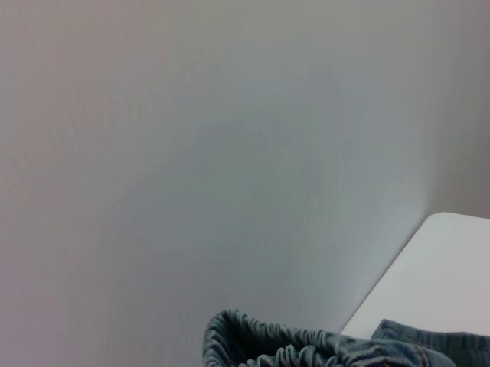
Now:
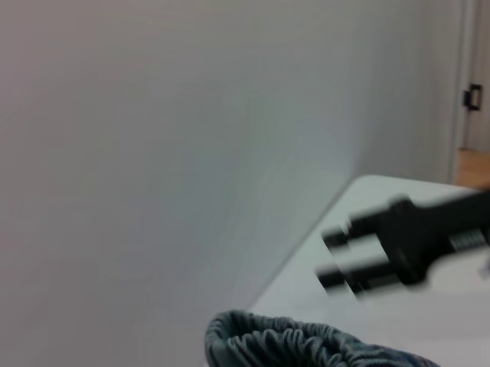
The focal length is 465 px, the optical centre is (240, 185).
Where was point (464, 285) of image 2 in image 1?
out of view
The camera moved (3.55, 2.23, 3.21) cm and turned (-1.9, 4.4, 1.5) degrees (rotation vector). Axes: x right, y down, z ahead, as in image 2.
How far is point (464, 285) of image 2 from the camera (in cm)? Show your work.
Match in image 1: out of view, so can't triangulate
Depth by eye ~ 56.2 cm
